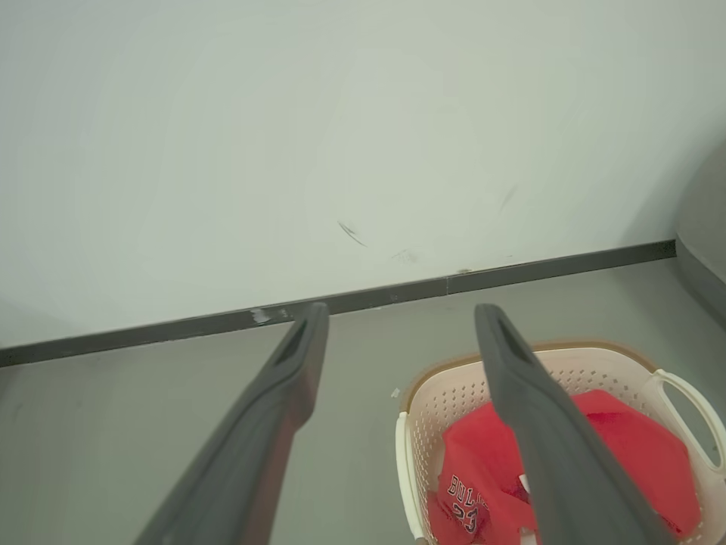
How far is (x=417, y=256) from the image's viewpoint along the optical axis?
0.64m

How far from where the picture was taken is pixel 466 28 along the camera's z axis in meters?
0.40

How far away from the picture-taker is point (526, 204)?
1.882ft

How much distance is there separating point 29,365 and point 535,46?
37.29 inches

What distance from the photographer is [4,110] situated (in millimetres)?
452

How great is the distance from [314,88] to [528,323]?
0.48 m

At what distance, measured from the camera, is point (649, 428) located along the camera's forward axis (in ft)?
1.07

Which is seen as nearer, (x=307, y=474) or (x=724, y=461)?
(x=724, y=461)

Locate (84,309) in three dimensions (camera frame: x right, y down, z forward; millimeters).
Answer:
(-480, 64, 687)

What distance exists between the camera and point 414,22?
15.62 inches

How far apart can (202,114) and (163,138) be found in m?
0.06

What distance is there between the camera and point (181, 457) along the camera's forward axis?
0.53 m

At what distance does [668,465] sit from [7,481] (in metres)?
0.81

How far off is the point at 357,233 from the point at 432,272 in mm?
164

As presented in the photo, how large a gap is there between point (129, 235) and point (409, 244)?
426 millimetres

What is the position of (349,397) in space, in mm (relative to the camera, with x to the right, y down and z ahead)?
(-20, 185, 560)

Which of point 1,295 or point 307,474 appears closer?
point 307,474

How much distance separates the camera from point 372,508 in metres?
0.45

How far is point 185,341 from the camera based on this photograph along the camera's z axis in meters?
0.69

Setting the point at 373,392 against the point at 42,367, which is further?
the point at 42,367

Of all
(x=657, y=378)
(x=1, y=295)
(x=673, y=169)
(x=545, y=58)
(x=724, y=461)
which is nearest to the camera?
(x=724, y=461)

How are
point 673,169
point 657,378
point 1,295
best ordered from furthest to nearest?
point 1,295 > point 673,169 > point 657,378

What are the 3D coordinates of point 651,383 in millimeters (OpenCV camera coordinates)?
(307, 120, 358)
